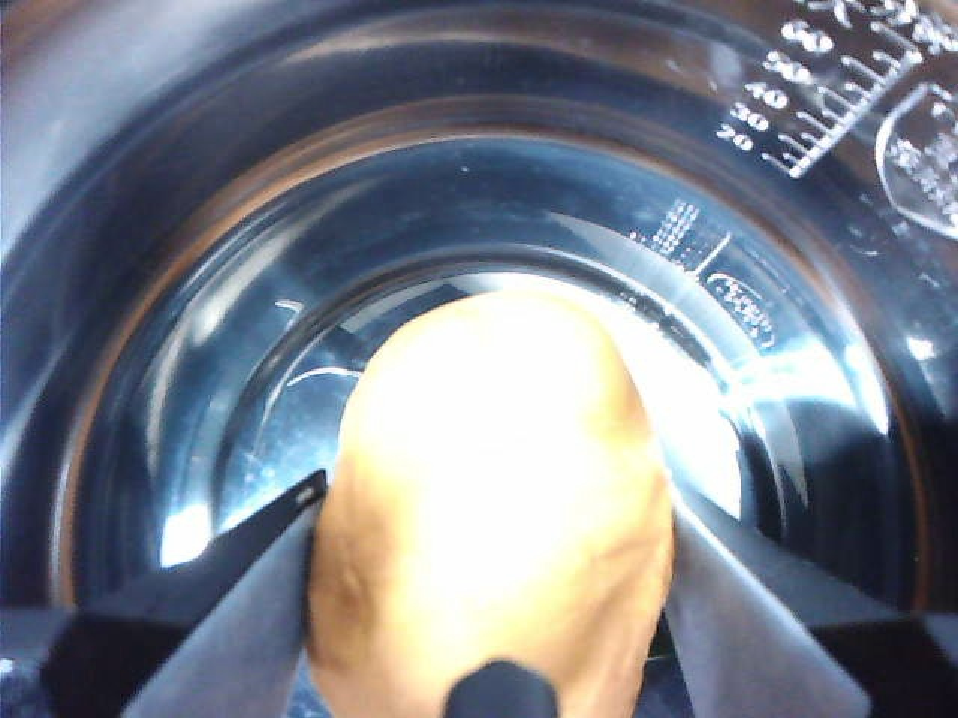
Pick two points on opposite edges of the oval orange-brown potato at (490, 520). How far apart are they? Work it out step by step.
True size ≈ 5.3 cm
Opposite edges: (490, 293), (490, 660)
Size in the image = 660 - 293 = 367 px
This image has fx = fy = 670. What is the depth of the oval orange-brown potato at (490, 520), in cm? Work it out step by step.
Distance = focal length × true size / size in the image = 670 × 5.3 / 367 = 9.7 cm
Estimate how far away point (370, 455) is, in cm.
9.8
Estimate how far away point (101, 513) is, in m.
0.145
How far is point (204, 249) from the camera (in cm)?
13.9
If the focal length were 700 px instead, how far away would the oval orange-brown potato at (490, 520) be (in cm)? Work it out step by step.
Distance = focal length × true size / size in the image = 700 × 5.3 / 367 = 10.1 cm
